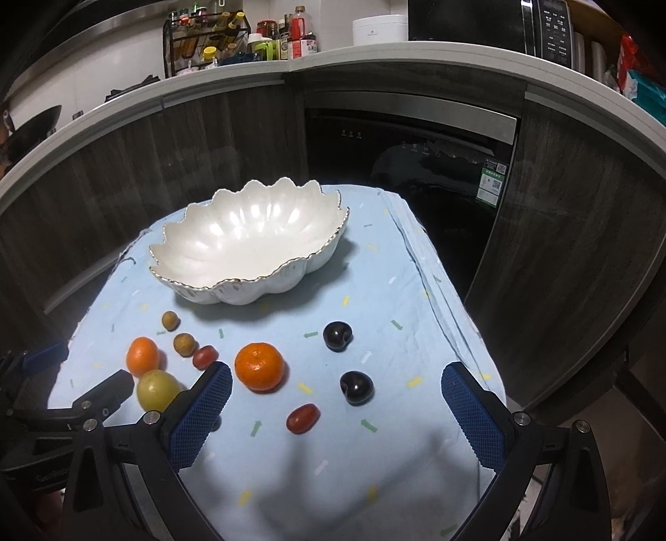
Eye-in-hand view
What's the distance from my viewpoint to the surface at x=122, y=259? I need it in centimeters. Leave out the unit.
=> 38
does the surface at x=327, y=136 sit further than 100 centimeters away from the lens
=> no
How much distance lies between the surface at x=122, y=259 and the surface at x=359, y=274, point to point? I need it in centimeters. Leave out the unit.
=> 46
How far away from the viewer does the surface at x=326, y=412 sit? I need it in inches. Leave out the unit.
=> 8
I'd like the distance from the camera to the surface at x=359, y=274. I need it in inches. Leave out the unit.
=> 13
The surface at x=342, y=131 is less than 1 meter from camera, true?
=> yes
